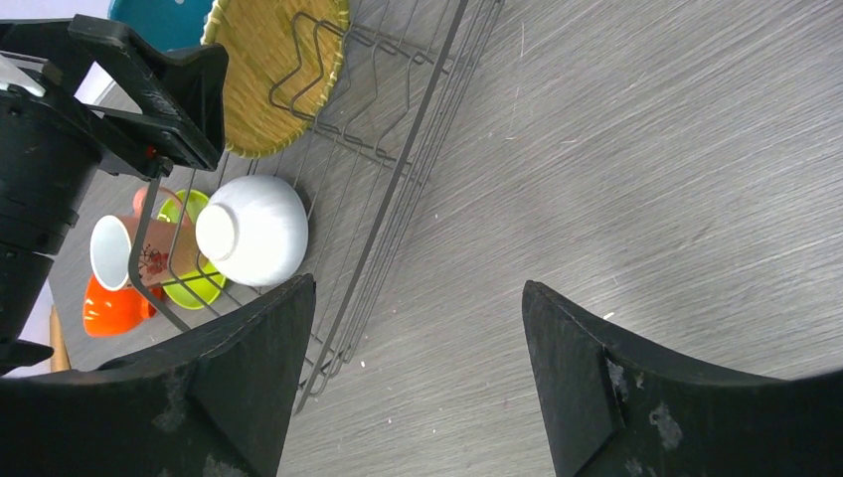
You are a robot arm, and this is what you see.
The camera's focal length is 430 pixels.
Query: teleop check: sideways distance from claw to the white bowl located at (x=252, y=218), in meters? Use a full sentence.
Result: Measured left/right from the fingertips, the white bowl located at (x=252, y=218) sits 0.159 meters left.
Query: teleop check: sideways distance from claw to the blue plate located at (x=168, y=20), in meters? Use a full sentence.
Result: Measured left/right from the fingertips, the blue plate located at (x=168, y=20) sits 0.192 meters left.
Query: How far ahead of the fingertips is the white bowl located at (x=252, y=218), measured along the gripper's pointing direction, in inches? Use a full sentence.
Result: Counting only the direction the gripper points, the white bowl located at (x=252, y=218) is ahead of the jaw tips by 7.5 inches.
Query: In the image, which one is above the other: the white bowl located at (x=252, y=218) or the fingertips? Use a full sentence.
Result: The white bowl located at (x=252, y=218) appears above the fingertips in the image.
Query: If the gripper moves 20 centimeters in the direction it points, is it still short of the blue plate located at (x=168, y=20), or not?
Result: yes
